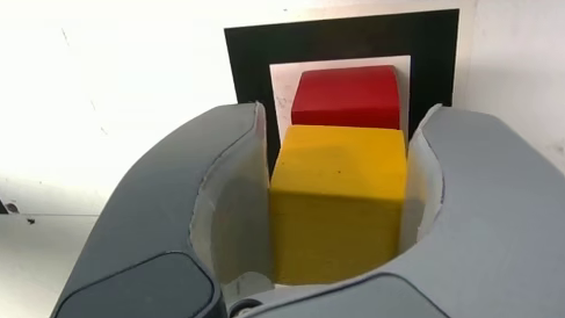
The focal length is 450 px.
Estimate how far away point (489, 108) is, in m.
0.197
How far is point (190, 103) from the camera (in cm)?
22.4
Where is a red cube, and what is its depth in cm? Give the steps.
Location: (350, 96)
Edge pixels: (295, 96), (398, 96)
Size in pixels = 398 - 295 = 103 px
Real size ≈ 4.0 cm
Distance = focal length * real size / size in pixels = 450 * 4.0 / 103 = 17.5 cm
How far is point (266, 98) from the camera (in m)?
0.215
